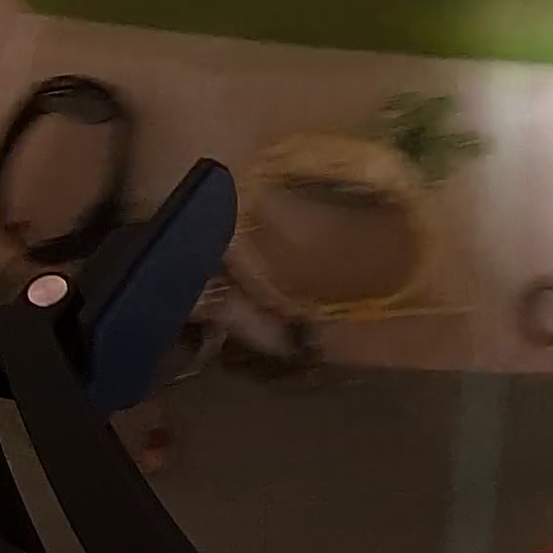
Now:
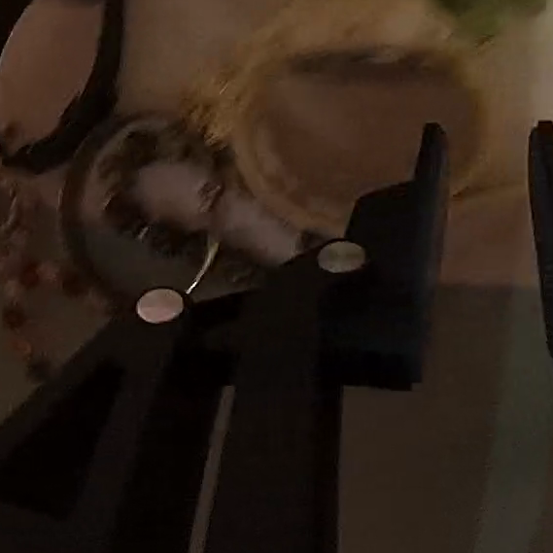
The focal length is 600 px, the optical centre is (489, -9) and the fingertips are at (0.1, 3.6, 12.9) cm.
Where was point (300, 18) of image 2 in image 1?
[292, 156]
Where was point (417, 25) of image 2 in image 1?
[387, 171]
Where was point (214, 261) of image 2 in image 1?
[218, 349]
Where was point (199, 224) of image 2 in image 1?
[202, 316]
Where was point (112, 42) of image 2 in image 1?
[120, 162]
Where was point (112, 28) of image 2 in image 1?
[120, 150]
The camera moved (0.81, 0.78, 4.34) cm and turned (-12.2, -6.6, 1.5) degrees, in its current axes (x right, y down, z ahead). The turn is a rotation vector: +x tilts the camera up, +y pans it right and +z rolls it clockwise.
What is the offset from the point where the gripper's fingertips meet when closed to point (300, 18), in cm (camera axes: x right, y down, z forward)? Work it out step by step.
Same point in image 1: (292, 156)
Lens distortion: too large to triangulate
Depth ~ 15.3 cm
Right of the camera ~ -5.0 cm
Down from the camera ~ 0.7 cm
Offset = (right, down, depth) - fingertips = (-5.0, 0.7, 15.3) - (0.1, 3.6, 12.9) = (-5.1, -2.9, 2.4) cm
Between the fingers? no
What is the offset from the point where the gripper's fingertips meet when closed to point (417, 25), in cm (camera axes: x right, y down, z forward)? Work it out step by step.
Same point in image 1: (387, 171)
Lens distortion: too large to triangulate
Depth ~ 15.3 cm
Right of the camera = (x - centre x) * depth / focal length = (417 - 489) * 15.3 / 600 = -1.8 cm
Down from the camera = (y - centre y) * depth / focal length = (25 - (-9)) * 15.3 / 600 = 0.9 cm
Offset = (right, down, depth) - fingertips = (-1.8, 0.9, 15.3) - (0.1, 3.6, 12.9) = (-1.9, -2.7, 2.4) cm
Between the fingers? no
